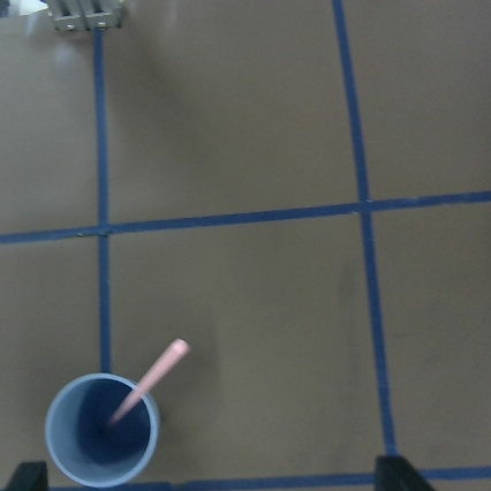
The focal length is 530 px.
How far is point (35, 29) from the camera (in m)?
0.54
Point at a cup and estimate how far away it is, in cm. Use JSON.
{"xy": [98, 455], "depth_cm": 45.1}
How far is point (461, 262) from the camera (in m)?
0.48
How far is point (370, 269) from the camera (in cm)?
48.3
